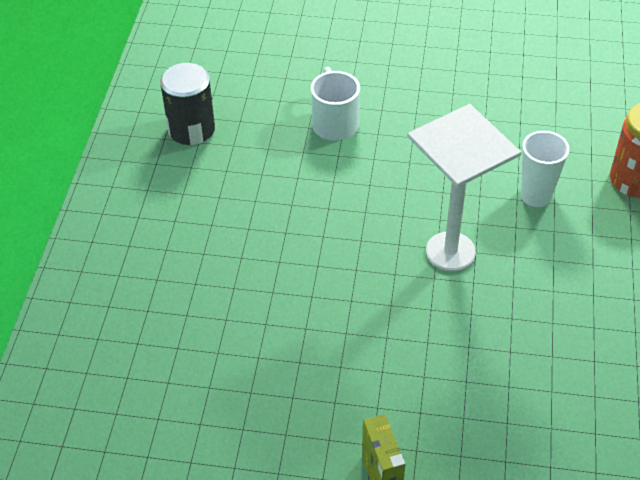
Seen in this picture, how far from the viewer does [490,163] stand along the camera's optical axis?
139.2 centimetres

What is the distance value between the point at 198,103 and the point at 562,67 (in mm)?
611

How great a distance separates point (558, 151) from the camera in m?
1.604

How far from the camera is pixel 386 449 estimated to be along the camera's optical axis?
1.285m

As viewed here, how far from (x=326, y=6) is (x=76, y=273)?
69.0 centimetres

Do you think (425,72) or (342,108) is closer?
(342,108)

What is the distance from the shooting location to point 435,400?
4.690 ft

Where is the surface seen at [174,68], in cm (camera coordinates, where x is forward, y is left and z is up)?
(168.3, 22.0, 25.9)

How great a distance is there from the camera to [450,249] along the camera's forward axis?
1.565m

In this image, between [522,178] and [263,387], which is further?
[522,178]

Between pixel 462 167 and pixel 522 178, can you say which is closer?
pixel 462 167

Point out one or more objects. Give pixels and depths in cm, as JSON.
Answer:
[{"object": "box", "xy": [381, 450], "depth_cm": 128.4}, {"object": "cup", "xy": [542, 166], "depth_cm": 156.3}]

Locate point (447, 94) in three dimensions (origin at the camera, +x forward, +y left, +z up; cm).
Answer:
(180.0, -20.6, 23.5)

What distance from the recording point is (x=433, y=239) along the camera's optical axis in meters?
1.593

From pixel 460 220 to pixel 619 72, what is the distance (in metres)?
0.496

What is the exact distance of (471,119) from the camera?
1.443 metres

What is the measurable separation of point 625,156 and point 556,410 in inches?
16.07

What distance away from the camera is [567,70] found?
6.015 ft
